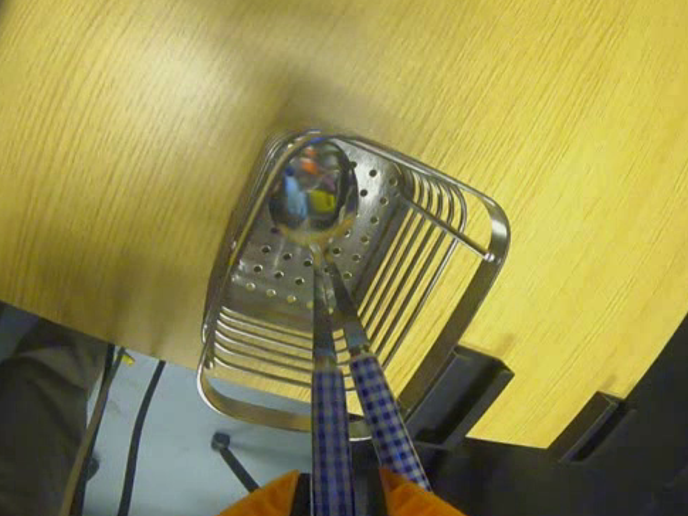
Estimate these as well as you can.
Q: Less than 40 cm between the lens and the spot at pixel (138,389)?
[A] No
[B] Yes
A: A
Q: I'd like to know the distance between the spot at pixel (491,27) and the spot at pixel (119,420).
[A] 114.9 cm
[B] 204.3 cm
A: A
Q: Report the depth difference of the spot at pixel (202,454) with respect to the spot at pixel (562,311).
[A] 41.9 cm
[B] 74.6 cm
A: B
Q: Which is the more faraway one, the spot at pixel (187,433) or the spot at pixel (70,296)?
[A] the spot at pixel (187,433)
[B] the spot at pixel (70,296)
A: A
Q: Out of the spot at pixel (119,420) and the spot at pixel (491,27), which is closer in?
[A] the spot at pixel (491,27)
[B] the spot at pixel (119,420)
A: A
